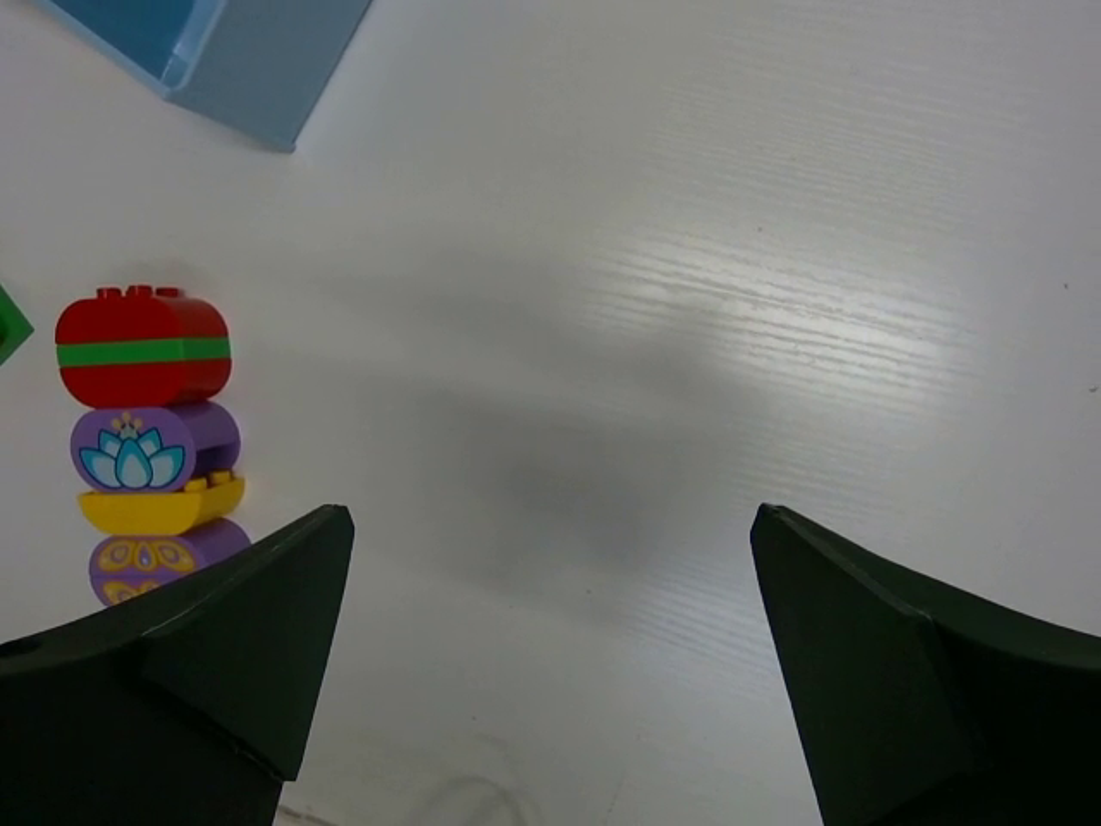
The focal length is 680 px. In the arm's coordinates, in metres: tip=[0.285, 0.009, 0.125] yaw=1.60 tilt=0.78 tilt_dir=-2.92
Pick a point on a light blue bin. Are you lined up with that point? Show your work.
Light blue bin: at (250, 64)
Going straight down, the gripper lands at: (617, 441)
Offset right in the picture ≈ -0.128 m
Offset up in the picture ≈ 0.142 m
Picture right, in the arm's axes = (cos(yaw), sin(yaw)) = (cos(1.60), sin(1.60)) = (-0.029, 1.000)
Picture up, in the arm's axes = (-sin(yaw), cos(yaw)) = (-1.000, -0.029)
Move = offset right × picture right + offset up × picture up = -0.128 × (-0.029, 1.000) + 0.142 × (-1.000, -0.029) = (-0.138, -0.132) m
Target = tip + move = (0.285, 0.009) + (-0.138, -0.132) = (0.147, -0.123) m
Length of the move = √((-0.138)² + (-0.132)²) = 0.191 m
Lined up (within 0.02 m)? 0.191 ≥ 0.02, so no
